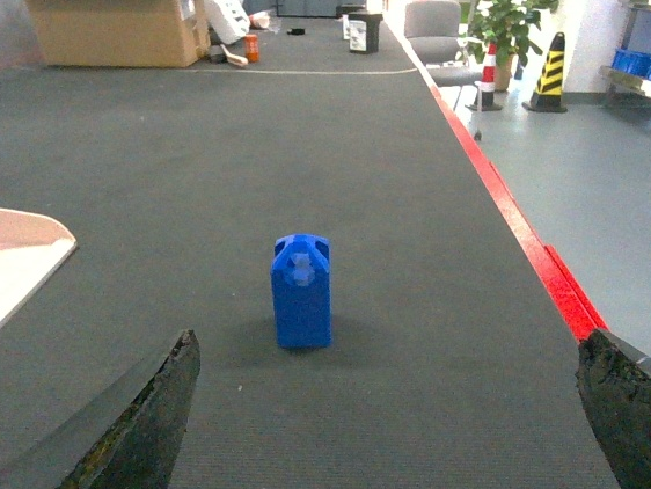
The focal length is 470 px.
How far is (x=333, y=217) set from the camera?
60.5 cm

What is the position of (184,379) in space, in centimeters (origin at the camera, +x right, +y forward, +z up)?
(-2.8, 9.3, -2.7)

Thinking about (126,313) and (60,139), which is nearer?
(126,313)

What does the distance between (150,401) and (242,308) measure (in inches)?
14.46

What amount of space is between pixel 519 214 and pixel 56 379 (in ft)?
1.786

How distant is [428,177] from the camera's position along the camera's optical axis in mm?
719

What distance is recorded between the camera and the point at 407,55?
1.649 meters

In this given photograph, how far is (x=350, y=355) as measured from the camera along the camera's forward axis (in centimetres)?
38.7

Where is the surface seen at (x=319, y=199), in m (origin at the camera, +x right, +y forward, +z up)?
(-0.008, 0.652, 0.063)

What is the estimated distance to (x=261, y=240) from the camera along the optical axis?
1.815 feet

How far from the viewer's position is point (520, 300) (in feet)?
1.470

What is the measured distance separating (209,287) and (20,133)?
0.699 meters

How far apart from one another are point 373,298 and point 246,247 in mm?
170

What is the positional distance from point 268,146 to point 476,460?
2.182ft

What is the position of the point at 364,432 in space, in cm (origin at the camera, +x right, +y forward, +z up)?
(2.7, 32.3, -13.2)

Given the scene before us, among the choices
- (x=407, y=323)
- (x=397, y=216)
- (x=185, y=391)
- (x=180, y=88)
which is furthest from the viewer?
(x=180, y=88)

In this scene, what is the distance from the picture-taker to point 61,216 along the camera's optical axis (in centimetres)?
61.6

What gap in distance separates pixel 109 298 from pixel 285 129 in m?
0.568

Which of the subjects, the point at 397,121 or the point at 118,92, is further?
the point at 118,92

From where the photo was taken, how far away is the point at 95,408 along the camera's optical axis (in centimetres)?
7.6

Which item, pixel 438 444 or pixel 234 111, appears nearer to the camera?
pixel 438 444

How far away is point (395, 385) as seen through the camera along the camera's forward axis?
14.09 inches

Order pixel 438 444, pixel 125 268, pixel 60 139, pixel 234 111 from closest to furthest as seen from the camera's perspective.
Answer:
pixel 438 444 < pixel 125 268 < pixel 60 139 < pixel 234 111
